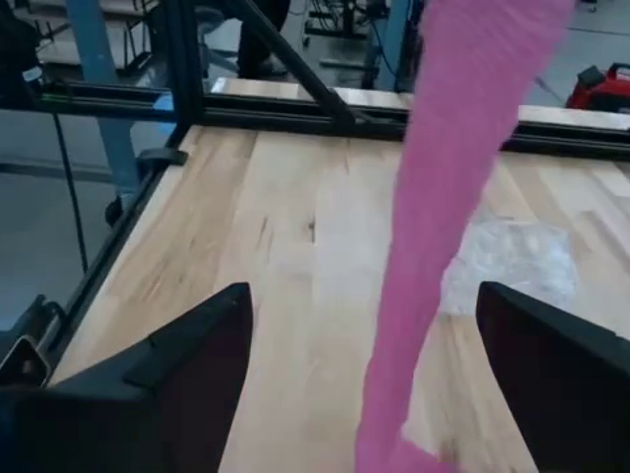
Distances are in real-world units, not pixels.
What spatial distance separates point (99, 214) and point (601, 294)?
1648 millimetres

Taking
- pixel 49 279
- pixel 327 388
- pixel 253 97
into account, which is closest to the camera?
pixel 327 388

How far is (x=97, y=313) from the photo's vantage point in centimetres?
35.0

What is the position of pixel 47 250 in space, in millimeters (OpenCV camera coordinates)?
(-911, 47, 1473)

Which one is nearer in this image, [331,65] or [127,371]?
[127,371]

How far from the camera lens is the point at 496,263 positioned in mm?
429

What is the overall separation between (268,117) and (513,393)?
0.57m

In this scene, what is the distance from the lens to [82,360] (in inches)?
12.50

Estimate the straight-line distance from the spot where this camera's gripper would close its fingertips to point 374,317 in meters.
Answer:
0.27

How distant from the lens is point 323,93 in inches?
23.03

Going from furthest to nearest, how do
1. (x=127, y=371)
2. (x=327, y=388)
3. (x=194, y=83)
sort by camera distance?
1. (x=194, y=83)
2. (x=327, y=388)
3. (x=127, y=371)

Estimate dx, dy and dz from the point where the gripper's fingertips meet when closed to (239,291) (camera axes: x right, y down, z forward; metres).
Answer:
(-0.031, -0.006, -0.010)

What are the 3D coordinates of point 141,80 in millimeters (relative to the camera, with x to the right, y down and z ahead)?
(-640, -575, 1581)

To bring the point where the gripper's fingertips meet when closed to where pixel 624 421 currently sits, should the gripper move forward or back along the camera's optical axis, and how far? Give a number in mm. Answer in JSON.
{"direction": "back", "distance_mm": 48}

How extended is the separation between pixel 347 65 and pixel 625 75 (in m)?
1.66

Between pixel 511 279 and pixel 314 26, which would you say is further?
pixel 314 26

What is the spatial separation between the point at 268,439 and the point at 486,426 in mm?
154

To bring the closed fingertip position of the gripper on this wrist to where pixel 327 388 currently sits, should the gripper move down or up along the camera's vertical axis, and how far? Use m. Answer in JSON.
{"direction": "down", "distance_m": 0.094}

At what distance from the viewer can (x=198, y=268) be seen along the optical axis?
397mm

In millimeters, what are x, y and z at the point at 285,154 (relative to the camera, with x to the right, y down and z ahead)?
(-38, -109, 565)

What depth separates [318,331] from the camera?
0.35m

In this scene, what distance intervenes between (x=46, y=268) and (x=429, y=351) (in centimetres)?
144.4

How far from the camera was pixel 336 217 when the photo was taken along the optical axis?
1.548ft

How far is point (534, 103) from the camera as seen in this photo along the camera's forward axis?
8.972ft

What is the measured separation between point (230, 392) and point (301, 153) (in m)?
0.50

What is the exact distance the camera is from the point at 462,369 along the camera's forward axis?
333mm

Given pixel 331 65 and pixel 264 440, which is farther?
pixel 331 65
